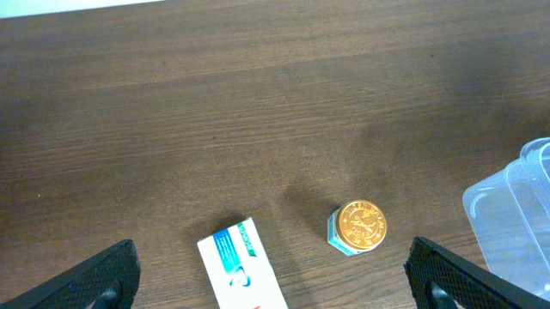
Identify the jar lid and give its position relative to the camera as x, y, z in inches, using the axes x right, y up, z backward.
(2.7, -2.3, -8.7)

